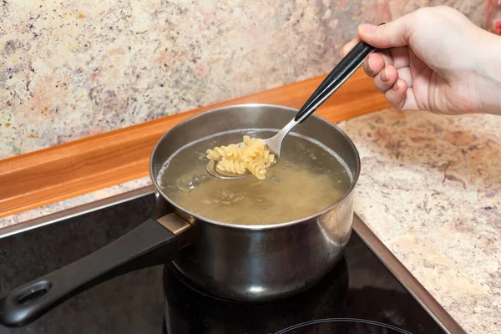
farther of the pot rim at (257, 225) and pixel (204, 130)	pixel (204, 130)
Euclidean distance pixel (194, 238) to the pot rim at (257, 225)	2.3 inches
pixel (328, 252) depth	27.4 inches
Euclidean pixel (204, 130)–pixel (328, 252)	7.5 inches
